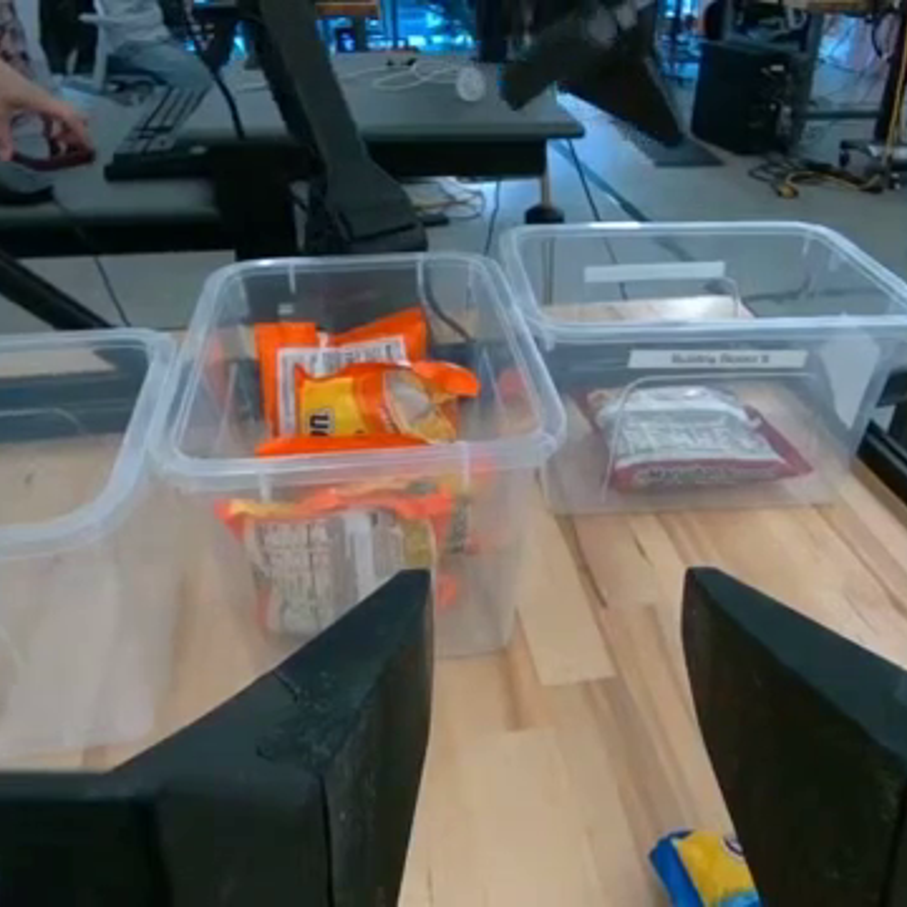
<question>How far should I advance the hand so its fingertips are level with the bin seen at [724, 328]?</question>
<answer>approximately 375 mm</answer>
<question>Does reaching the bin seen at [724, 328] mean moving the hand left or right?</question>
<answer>right</answer>
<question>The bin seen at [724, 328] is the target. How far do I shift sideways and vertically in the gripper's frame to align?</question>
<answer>right 125 mm, down 40 mm</answer>
